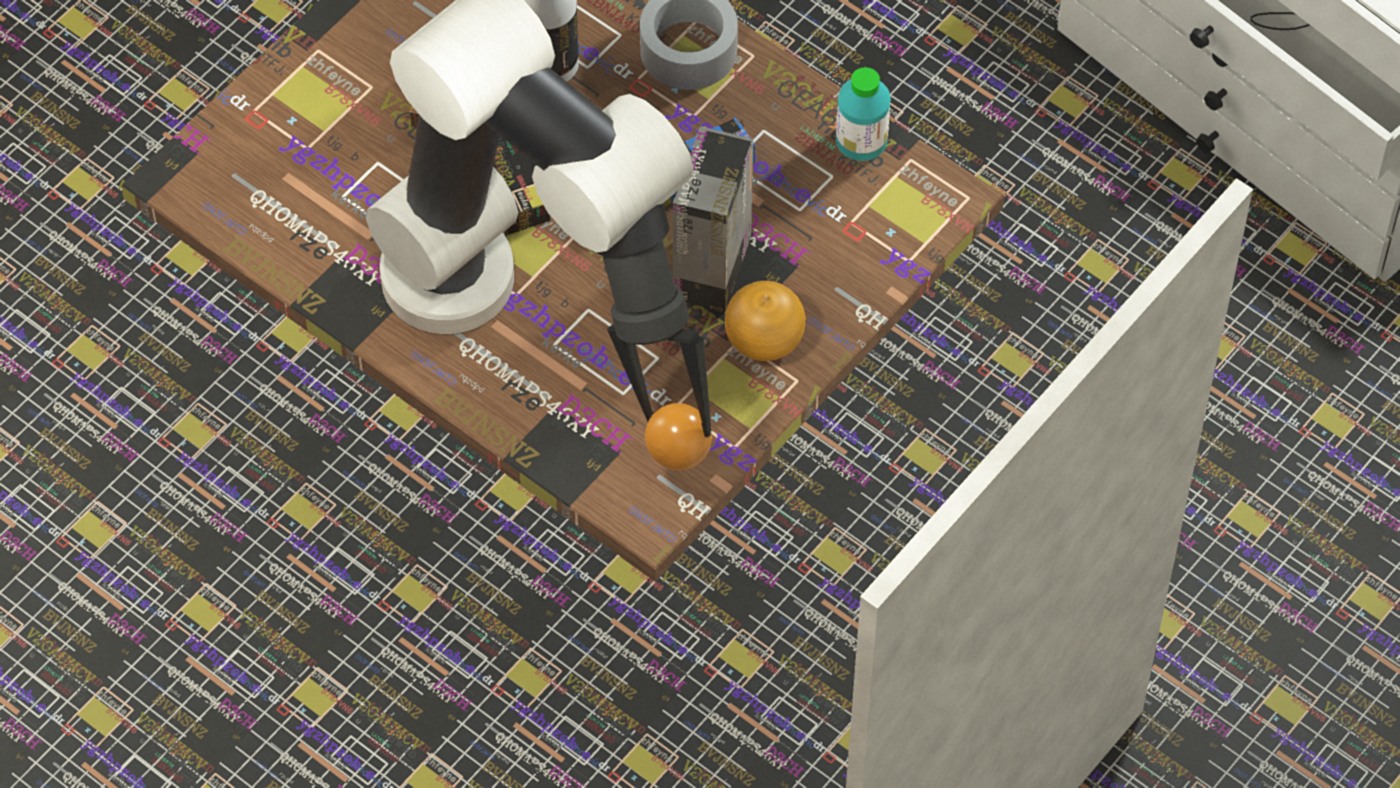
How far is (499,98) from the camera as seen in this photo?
3.905 meters

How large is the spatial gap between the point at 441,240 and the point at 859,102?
48.8 cm

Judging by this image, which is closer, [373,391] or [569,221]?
[569,221]

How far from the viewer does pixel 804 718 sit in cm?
508.6

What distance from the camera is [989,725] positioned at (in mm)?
4483

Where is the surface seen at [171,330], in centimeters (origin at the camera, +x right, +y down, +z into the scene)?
(-69.0, -8.3, 537.4)

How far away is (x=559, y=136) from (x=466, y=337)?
434 millimetres

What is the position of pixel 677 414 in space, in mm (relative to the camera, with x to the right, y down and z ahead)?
(-23, 21, 4124)

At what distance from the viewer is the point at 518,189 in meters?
4.369

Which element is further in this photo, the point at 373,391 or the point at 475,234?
the point at 373,391

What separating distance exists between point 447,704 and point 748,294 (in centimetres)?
103.3

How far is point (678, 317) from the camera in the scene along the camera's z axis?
13.330ft

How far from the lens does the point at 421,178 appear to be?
13.482ft

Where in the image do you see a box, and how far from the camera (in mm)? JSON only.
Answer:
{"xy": [713, 218], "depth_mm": 4187}

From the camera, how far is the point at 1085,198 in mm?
5485

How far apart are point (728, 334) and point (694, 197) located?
16.7 centimetres

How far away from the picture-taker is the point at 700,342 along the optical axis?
4060 millimetres

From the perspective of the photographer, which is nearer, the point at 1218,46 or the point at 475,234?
the point at 475,234
